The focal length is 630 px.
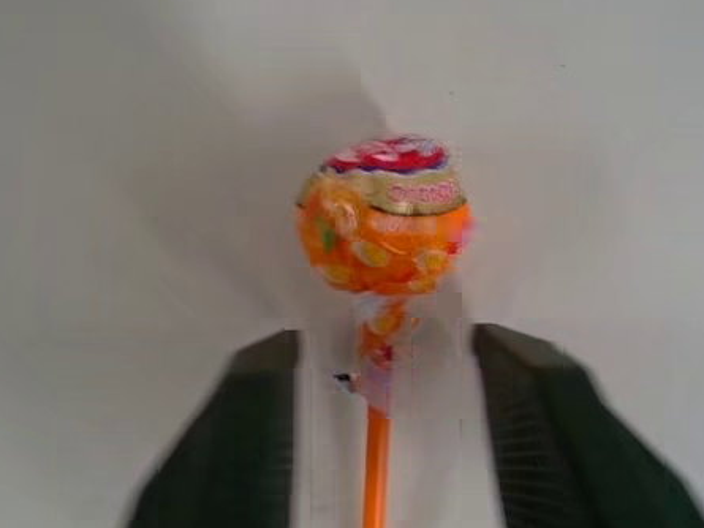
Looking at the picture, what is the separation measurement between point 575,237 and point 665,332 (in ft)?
0.078

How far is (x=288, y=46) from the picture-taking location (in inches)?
4.35

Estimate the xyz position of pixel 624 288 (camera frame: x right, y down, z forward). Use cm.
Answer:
(4.8, 0.4, 11.0)

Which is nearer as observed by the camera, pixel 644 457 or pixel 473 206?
pixel 644 457

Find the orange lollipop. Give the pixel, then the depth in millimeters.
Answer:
(380, 222), 88 millimeters

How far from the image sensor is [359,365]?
107mm

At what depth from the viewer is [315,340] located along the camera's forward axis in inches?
4.39

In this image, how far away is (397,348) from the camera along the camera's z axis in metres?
0.108

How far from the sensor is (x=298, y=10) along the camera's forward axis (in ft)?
0.362

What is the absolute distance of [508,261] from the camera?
110 millimetres

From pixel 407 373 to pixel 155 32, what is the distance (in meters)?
0.075

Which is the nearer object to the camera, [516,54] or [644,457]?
[644,457]

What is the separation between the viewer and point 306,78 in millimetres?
110

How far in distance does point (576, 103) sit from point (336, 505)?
0.083m

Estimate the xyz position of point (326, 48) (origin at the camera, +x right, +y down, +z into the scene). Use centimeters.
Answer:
(-0.4, -3.8, 11.0)

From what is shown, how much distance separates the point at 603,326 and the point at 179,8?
9.3 cm

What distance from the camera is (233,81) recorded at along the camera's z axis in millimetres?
111
